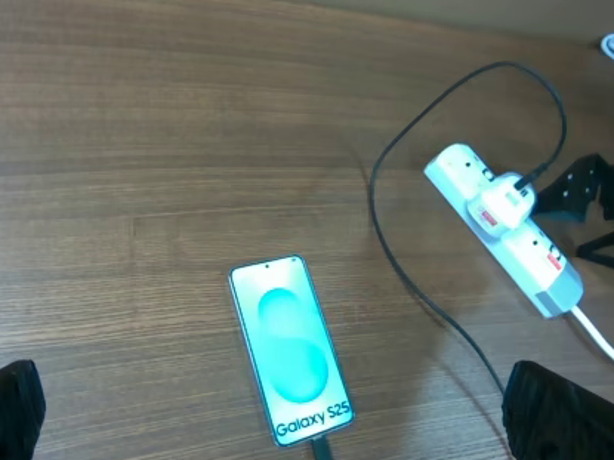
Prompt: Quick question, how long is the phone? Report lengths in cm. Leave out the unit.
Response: 14.6

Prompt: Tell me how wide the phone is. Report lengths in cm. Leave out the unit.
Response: 7.0

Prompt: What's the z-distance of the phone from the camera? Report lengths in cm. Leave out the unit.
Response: 38.0

